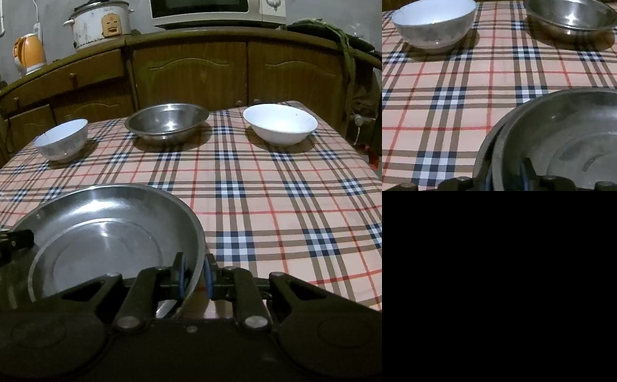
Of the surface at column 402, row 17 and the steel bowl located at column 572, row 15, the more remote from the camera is the steel bowl located at column 572, row 15.
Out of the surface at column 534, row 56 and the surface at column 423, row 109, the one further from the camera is the surface at column 534, row 56.
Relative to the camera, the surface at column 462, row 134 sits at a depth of 25.2 cm.
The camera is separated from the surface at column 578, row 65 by 34.5 cm.
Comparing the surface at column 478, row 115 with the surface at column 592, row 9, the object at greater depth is the surface at column 592, row 9.
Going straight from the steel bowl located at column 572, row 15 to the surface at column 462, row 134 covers 32.0 cm.
